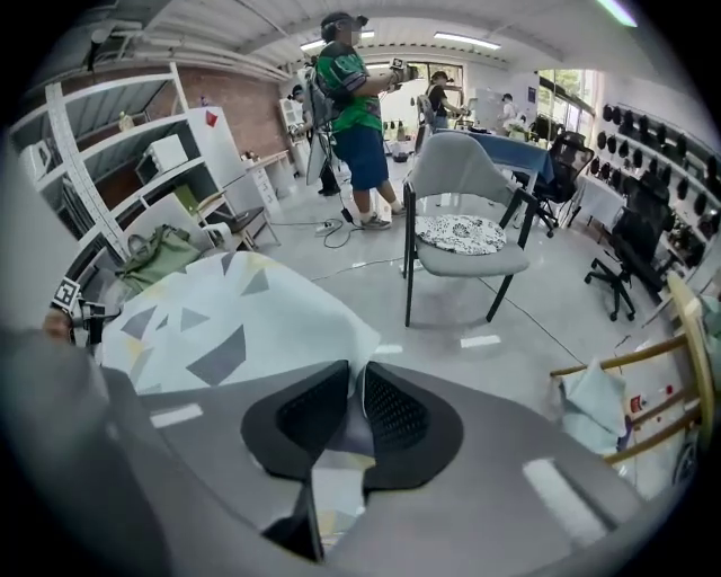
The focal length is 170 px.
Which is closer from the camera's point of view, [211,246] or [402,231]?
[211,246]

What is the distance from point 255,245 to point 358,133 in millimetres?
1468

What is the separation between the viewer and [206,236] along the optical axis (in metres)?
0.85

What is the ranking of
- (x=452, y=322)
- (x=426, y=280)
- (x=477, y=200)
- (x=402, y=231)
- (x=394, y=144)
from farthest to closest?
(x=394, y=144) → (x=477, y=200) → (x=402, y=231) → (x=426, y=280) → (x=452, y=322)

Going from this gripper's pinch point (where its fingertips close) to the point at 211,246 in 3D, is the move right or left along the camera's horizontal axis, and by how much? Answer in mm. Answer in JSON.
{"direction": "left", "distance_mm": 978}

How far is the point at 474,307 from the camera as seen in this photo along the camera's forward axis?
89.4 centimetres

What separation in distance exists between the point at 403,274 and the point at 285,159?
294.7 cm

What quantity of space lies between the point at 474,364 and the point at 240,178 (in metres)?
2.57

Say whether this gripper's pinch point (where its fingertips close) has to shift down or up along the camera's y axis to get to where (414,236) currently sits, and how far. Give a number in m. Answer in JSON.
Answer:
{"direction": "up", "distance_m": 0.218}

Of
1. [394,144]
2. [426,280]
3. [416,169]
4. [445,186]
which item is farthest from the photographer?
[394,144]

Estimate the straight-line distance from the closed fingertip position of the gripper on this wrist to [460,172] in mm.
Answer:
873

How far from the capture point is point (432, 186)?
0.66 meters

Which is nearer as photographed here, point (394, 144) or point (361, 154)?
point (361, 154)

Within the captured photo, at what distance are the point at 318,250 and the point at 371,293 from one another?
0.66 meters

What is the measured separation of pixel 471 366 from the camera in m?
0.69

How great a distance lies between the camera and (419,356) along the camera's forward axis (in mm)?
774

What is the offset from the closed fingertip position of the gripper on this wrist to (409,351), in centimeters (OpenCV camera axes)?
(25.6, 28.5, 69.4)

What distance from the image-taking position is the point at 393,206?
5.034ft

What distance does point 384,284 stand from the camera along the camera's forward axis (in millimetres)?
1091

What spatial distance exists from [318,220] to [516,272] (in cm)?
180.6

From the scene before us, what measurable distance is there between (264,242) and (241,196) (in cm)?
60.8

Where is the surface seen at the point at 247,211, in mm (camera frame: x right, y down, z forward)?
(-1008, -648, 1300)

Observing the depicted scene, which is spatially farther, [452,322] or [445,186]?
[452,322]

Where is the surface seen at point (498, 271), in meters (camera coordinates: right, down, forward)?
(0.451, -0.041, 0.464)

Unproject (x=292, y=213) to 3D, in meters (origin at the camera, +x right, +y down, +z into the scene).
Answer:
(-0.893, -0.928, 2.082)

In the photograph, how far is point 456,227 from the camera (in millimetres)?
599

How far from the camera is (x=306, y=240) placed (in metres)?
1.56
